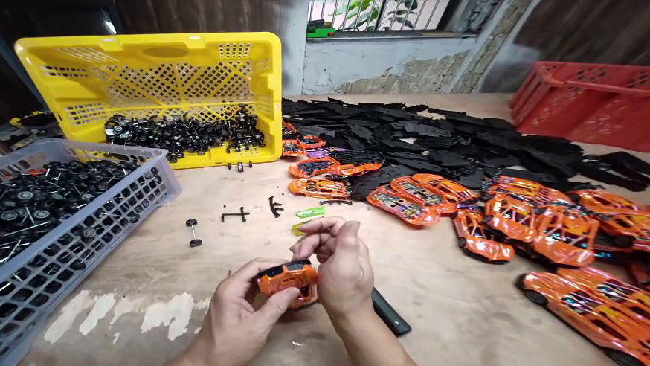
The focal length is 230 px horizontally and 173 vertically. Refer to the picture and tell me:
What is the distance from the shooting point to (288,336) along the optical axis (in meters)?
0.287

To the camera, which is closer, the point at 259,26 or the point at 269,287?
the point at 269,287

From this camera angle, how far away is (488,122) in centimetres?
92.2

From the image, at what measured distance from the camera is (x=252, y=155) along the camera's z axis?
587 millimetres

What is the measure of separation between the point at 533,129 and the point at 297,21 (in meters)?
1.577

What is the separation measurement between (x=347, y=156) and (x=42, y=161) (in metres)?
0.693

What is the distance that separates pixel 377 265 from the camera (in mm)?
394

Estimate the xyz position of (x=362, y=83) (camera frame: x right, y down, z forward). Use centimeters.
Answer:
(30.0, -115.1, 212.4)

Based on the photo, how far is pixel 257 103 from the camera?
2.025ft

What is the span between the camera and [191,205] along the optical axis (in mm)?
420

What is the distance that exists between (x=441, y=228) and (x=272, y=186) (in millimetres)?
330

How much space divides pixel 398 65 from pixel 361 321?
2364mm

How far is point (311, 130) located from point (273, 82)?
0.299 m

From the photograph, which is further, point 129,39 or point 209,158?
point 209,158

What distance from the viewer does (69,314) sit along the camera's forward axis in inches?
9.09

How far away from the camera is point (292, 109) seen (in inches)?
35.91

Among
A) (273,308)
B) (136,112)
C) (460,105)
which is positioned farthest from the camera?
(460,105)

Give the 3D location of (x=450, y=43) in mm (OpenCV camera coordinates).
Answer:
(906, -1410, 2028)

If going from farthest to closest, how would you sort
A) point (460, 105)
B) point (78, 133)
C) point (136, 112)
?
point (460, 105), point (136, 112), point (78, 133)

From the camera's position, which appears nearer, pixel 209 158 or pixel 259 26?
pixel 209 158

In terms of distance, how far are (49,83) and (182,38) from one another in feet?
0.921

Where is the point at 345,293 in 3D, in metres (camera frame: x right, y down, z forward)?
(0.014, 0.124, 0.214)

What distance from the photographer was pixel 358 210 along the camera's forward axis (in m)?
0.492
